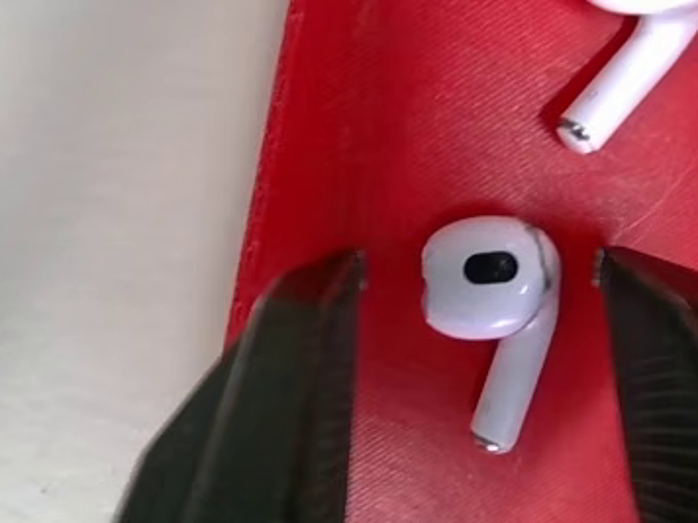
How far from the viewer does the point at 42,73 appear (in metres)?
0.110

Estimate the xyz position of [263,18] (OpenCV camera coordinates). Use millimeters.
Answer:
(-12, -34, 106)

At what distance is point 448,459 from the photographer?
10.7cm

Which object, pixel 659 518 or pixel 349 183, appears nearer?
pixel 659 518

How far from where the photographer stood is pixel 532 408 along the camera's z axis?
0.344 feet

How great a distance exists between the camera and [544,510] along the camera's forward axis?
0.110 meters

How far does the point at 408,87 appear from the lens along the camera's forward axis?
0.344ft

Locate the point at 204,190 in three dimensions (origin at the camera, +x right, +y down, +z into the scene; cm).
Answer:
(-2.0, -1.0, 11.1)

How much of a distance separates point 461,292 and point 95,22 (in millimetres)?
63

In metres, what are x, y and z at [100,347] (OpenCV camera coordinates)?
(-0.036, 0.012, 0.118)

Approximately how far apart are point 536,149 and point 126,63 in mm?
59

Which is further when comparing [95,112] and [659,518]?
[95,112]

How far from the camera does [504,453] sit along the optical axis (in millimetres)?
106

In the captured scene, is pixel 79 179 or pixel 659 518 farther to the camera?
pixel 79 179

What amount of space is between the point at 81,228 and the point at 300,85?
3.8cm

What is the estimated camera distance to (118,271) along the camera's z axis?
11.5 cm

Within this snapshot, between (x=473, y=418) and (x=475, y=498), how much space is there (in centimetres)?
1.3

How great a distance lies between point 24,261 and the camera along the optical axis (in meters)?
0.116

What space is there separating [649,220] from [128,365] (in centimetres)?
7.9

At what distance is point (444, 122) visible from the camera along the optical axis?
0.106 metres

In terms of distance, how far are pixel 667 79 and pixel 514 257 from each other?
3.4 cm
